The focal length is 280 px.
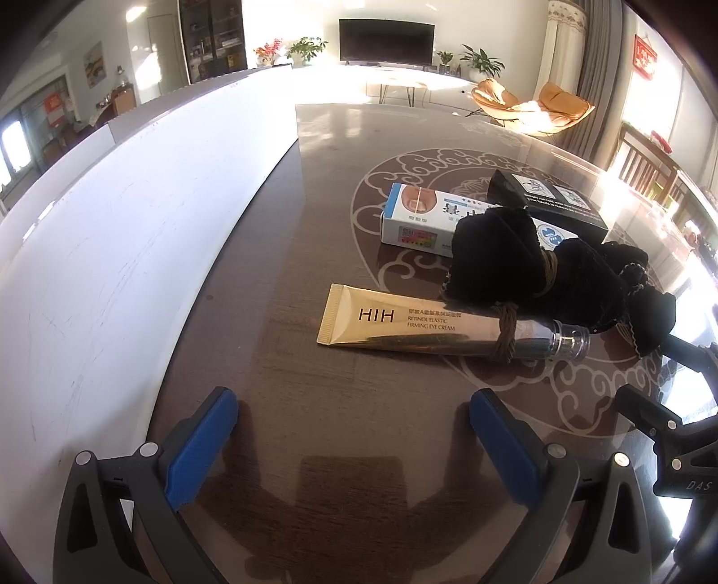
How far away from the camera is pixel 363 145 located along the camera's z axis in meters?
0.256

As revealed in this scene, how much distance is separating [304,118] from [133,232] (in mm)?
347

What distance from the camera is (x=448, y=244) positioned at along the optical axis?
0.150 meters

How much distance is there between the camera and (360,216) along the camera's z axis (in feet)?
0.593

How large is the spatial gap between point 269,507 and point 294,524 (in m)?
0.012

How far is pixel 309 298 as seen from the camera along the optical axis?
0.463ft

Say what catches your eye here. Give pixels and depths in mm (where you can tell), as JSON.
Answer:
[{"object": "black box", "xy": [548, 200], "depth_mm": 155}, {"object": "white panel", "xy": [112, 252]}, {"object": "dark patterned table", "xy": [278, 288], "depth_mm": 146}, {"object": "blue-and-white carton", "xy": [418, 220], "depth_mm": 147}, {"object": "clear cap", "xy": [572, 342]}, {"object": "gold eye-cream tube", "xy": [404, 326], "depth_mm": 121}]

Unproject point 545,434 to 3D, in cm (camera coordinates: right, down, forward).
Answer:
(8.9, 5.7, 9.4)

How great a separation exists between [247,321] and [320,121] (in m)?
0.326

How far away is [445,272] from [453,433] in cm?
8.9

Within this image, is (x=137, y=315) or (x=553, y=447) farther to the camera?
(x=137, y=315)

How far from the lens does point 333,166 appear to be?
225 mm

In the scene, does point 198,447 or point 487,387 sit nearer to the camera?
point 198,447

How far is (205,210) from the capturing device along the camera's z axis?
0.137 m

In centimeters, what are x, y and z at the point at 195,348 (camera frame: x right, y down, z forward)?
(-8.0, 2.0, 12.5)

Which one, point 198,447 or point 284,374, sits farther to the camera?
point 284,374

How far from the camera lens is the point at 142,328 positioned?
0.322 ft

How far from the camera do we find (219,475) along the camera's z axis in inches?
3.58
